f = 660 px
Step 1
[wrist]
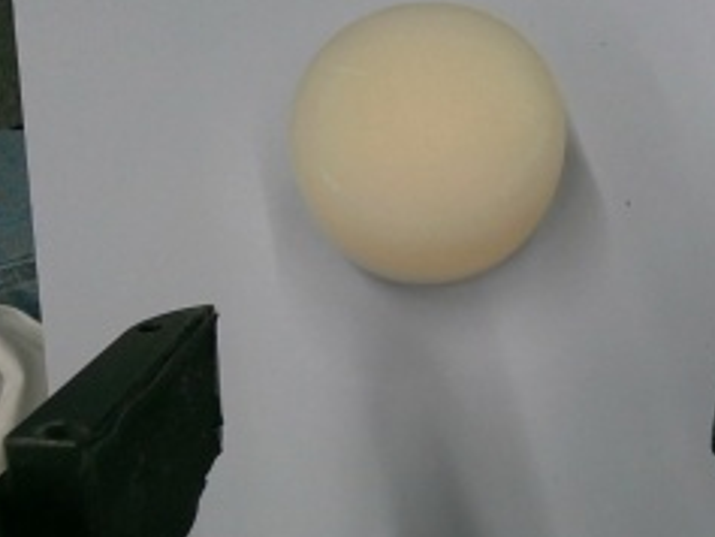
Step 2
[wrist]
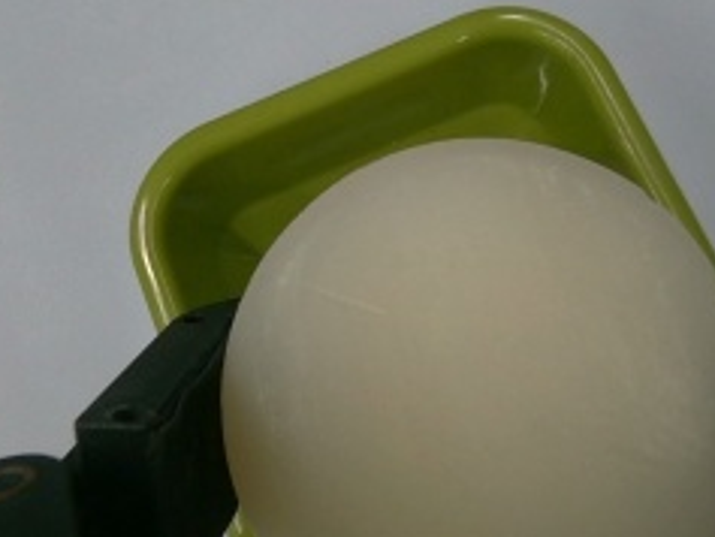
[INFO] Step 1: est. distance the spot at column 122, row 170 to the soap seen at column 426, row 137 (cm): 9.9
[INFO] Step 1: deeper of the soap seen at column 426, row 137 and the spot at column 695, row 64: spot at column 695, row 64
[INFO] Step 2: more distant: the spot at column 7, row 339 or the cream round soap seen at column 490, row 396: spot at column 7, row 339
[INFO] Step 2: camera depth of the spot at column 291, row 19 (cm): 16.9
